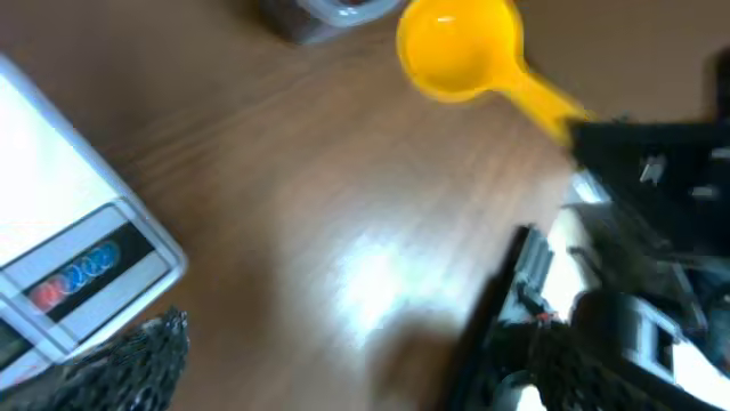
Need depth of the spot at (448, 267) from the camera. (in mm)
Somewhere near 416 mm.
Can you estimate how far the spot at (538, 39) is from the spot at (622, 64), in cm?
Straight line: 14.5 cm.
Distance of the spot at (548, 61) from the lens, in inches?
Maybe 27.2 in.
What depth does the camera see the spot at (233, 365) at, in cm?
It's about 25.7 cm away.
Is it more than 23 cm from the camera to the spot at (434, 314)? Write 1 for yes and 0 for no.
1
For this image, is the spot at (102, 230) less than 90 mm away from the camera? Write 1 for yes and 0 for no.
0
